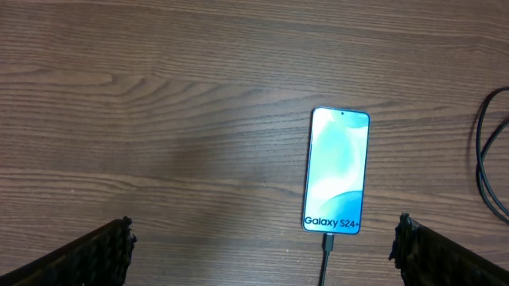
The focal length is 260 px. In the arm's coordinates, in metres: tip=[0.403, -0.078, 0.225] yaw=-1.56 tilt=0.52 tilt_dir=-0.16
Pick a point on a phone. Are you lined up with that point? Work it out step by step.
Phone: at (338, 169)
Spot straight below the gripper: (236, 180)
Gap right in the image ≈ 0.128 m
Gap up in the image ≈ 0.014 m
Image right, in the arm's axes = (cos(yaw), sin(yaw)) = (cos(-1.56), sin(-1.56)) = (0.011, -1.000)
Image up, in the arm's axes = (-sin(yaw), cos(yaw)) = (1.000, 0.011)
Move = gap right * image right + gap up * image up = 0.128 * (0.011, -1.000) + 0.014 * (1.000, 0.011) = (0.015, -0.128) m
New position = tip + move = (0.403, -0.078) + (0.015, -0.128) = (0.418, -0.206) m
Distance to move = sqrt(0.015^2 + (-0.128)^2) = 0.129 m
Lined up (within 0.02 m)? 0.129 >= 0.02, so no
